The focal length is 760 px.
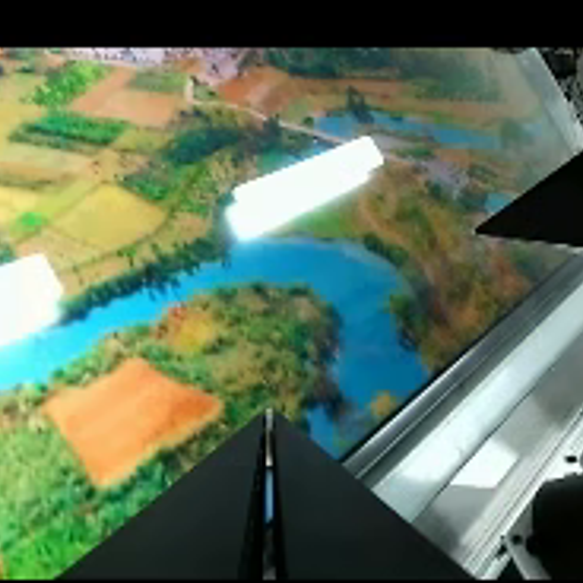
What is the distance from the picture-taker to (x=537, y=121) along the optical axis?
0.978 meters

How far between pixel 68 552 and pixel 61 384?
9.6 centimetres

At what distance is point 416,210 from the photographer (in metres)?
0.740

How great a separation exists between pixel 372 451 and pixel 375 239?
19.6 cm

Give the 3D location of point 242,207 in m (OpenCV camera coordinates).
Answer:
(-0.038, -0.065, 0.594)

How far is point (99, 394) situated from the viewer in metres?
0.456

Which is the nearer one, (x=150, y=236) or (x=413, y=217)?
(x=150, y=236)

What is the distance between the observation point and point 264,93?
0.662 m

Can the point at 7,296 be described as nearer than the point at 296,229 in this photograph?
Yes

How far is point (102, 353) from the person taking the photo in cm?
46.8

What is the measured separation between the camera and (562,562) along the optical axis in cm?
59.7

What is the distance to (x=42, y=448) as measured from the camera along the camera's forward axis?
417 millimetres

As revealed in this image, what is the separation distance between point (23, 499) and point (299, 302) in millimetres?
268

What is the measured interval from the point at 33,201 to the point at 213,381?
16.6 centimetres

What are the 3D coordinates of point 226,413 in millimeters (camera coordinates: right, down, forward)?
(-44, 83, 512)

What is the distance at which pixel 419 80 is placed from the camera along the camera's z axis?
833mm

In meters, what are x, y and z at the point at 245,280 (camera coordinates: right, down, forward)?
(-0.034, -0.008, 0.568)

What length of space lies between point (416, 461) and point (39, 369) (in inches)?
11.91

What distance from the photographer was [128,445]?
454 millimetres

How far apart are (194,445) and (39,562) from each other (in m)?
0.125

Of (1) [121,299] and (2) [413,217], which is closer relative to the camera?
(1) [121,299]
